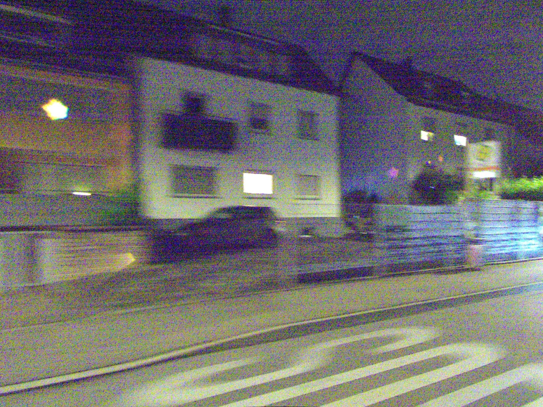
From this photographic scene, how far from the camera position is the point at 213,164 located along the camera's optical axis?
14219mm

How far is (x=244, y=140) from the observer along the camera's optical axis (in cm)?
1493

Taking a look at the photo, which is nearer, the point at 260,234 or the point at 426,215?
the point at 426,215

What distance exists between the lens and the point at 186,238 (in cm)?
1082

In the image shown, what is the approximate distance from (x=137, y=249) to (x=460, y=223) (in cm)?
874

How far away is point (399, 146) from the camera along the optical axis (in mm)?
19871

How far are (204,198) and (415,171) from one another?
1288cm

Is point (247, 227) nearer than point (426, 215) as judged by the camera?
No

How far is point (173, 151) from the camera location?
533 inches

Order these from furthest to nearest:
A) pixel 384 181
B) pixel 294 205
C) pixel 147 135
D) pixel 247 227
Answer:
pixel 384 181 > pixel 294 205 > pixel 147 135 > pixel 247 227

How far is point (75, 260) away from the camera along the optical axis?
303 inches

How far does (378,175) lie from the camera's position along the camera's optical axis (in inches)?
843

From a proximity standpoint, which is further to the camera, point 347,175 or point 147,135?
point 347,175

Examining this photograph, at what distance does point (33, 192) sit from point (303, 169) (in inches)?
426

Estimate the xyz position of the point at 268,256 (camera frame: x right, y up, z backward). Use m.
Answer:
(-0.07, -1.39, -9.11)

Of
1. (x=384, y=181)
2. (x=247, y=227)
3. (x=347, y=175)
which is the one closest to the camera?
(x=247, y=227)

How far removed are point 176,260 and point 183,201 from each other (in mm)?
5552

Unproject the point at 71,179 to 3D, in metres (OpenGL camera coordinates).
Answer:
(-7.96, 0.91, -13.66)

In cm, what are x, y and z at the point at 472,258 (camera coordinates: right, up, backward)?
(544, -142, -882)

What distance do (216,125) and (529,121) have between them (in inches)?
1206

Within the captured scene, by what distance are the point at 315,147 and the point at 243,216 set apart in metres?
6.77

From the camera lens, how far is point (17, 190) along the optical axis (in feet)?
38.8

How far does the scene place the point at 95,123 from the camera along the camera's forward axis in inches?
508
